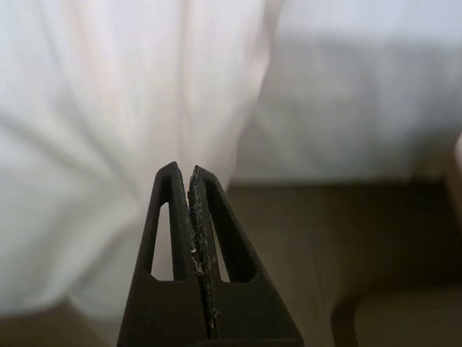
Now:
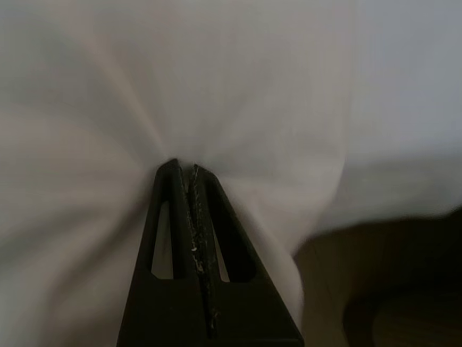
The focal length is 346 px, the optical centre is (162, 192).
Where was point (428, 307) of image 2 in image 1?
[404, 297]
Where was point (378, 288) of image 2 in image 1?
[365, 295]
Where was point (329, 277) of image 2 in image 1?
[321, 277]
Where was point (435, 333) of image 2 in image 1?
[405, 316]
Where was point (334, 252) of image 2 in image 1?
[329, 254]
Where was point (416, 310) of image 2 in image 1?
[393, 300]
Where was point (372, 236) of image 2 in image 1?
[366, 247]
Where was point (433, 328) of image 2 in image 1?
[405, 312]
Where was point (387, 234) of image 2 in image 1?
[379, 248]
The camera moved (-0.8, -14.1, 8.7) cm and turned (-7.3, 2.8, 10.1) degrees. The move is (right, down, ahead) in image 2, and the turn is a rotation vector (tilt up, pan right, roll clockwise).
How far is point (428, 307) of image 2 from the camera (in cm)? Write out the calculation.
In image 1: (404, 297)
Lens distortion: small
Without the rotation = (404, 297) rotated by (7.3, -2.8, -10.1) degrees = (385, 208)
Parallax in y = 208 - 307 = -99 px
Pixels from centre = 208 - 192 = 16 px
Depth = (focal length * move down - pixels from centre * move ahead) / parallax = (346 * (-14.1) - 16 * 8.7) / (-99) = (-4878.6 - 139.2) / (-99) = -5017.8 / (-99) = 50.7 cm
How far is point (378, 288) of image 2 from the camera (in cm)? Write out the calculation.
In image 1: (365, 295)
Lens distortion: small
Without the rotation = (365, 295) rotated by (7.3, -2.8, -10.1) degrees = (349, 213)
Parallax in y = 213 - 288 = -75 px
Pixels from centre = 213 - 192 = 21 px
Depth = (focal length * move down - pixels from centre * move ahead) / parallax = (346 * (-14.1) - 21 * 8.7) / (-75) = (-4878.6 - 182.7) / (-75) = -5061.3 / (-75) = 67.5 cm
